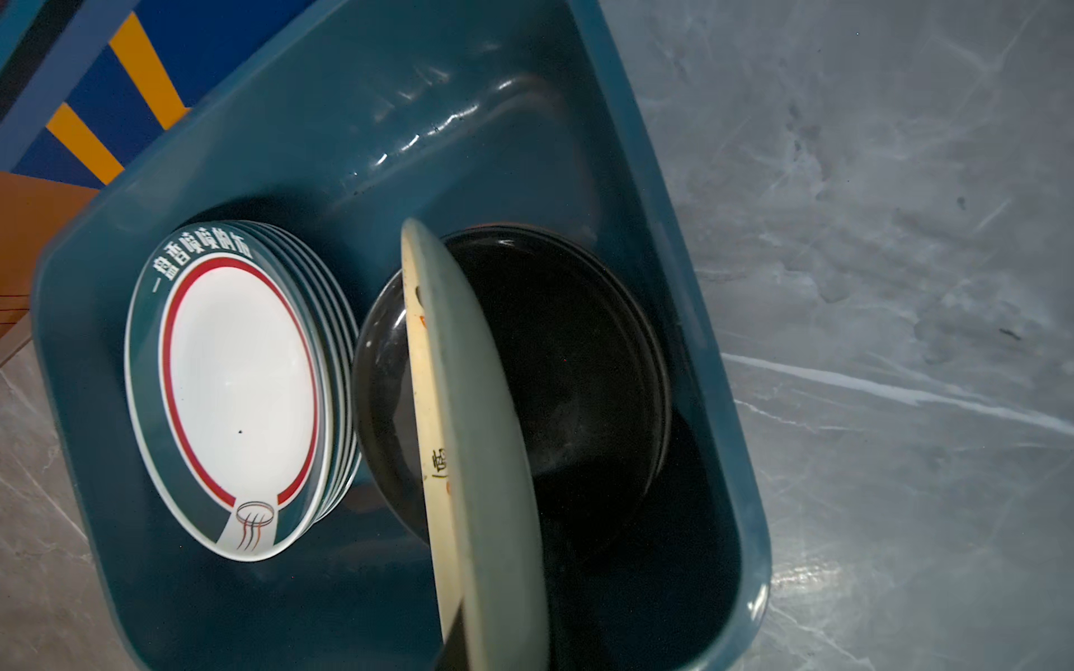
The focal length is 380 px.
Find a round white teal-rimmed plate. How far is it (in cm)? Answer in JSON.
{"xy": [225, 369], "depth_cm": 23.9}
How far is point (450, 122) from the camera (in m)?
0.192
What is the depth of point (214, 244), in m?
0.213
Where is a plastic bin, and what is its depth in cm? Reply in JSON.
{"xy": [456, 113], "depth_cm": 18.9}
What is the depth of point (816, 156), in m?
0.153
